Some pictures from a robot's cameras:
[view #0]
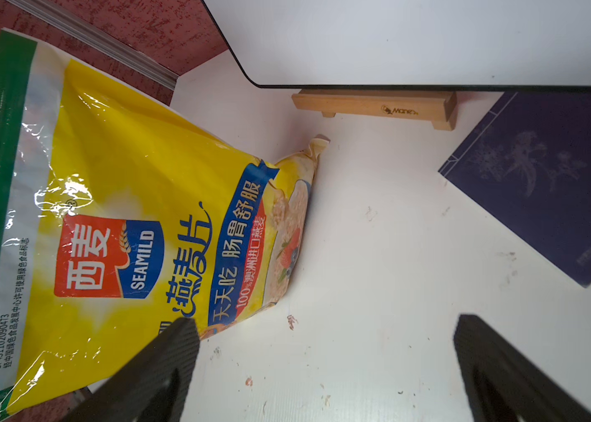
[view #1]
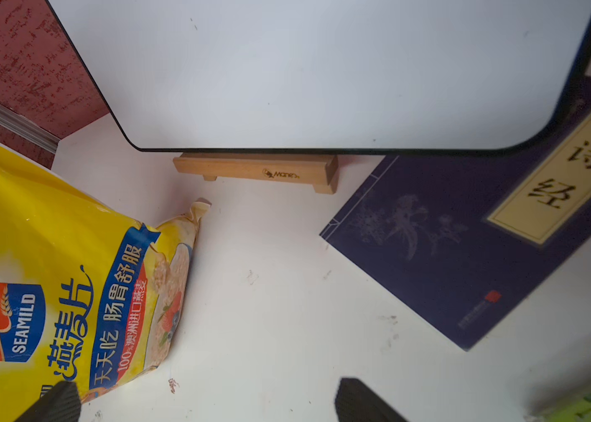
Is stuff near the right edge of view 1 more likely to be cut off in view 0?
yes
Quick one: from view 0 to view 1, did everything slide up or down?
down
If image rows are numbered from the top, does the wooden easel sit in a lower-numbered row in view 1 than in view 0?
no
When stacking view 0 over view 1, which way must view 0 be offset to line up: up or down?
down
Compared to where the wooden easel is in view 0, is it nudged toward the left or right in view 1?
left
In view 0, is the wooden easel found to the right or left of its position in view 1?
right
